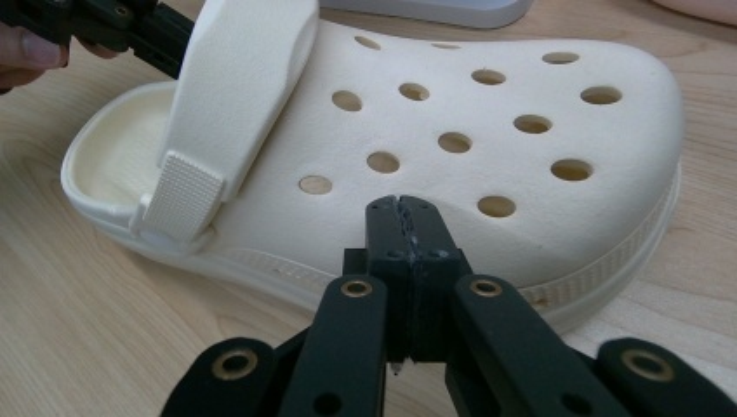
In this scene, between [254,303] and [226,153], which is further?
[254,303]

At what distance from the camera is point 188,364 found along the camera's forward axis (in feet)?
0.566

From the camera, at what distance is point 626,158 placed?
4.03 inches

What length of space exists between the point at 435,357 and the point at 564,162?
7.1cm

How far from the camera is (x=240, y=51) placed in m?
0.123

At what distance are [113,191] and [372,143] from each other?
137 mm

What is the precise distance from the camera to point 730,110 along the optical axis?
15.9cm

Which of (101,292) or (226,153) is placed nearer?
(226,153)

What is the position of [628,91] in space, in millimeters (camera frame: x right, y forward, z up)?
(83, 120, 37)

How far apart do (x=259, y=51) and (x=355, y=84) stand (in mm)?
38

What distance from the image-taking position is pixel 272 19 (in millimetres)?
117

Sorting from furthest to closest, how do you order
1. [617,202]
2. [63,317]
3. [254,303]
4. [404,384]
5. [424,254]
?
[63,317] > [254,303] > [404,384] > [617,202] > [424,254]

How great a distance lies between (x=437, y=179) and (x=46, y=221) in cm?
26.5

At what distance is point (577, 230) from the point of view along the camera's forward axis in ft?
0.322

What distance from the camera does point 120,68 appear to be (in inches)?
12.14

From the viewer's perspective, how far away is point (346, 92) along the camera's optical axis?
5.72 inches

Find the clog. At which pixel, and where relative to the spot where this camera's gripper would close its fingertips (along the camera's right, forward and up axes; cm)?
(487, 131), offset (3.3, 1.8, 3.3)

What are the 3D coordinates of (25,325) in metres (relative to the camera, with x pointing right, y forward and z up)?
(-0.191, 0.210, -0.066)
